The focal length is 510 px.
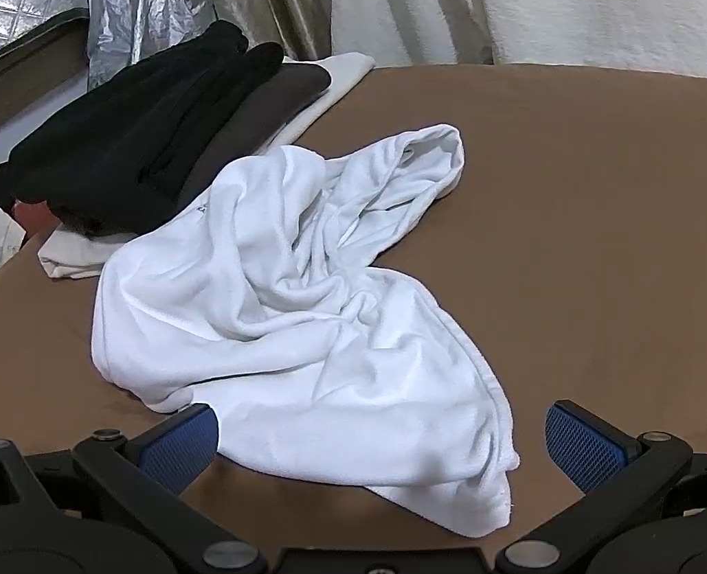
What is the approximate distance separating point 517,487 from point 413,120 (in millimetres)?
483

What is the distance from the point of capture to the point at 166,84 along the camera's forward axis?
56.1 cm

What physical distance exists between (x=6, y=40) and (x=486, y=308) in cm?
100.6

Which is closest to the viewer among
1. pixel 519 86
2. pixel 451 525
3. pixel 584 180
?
pixel 451 525

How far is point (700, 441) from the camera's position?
232mm

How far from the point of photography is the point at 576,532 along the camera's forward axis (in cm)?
5.9

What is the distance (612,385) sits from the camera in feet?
0.909

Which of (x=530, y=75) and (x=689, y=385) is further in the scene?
(x=530, y=75)

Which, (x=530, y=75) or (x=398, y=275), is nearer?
(x=398, y=275)

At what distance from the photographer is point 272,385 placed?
301 millimetres

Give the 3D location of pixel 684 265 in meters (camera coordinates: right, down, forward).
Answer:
(0.245, -0.017, 0.326)

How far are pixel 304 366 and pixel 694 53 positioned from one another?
762mm

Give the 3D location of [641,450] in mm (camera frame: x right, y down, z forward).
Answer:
(55, 32, 85)

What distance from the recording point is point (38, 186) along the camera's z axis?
0.480 m

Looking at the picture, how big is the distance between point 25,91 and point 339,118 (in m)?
0.819

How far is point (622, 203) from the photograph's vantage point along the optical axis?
39.6 cm

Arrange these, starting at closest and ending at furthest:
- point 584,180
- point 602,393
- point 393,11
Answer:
point 602,393 < point 584,180 < point 393,11

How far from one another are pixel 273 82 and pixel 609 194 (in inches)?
17.00

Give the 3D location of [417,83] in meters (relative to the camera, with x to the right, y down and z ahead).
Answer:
(0.090, -0.293, 0.699)

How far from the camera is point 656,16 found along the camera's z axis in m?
0.615

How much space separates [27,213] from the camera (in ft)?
2.424

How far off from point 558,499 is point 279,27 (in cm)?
132.6

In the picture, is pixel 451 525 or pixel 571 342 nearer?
pixel 451 525
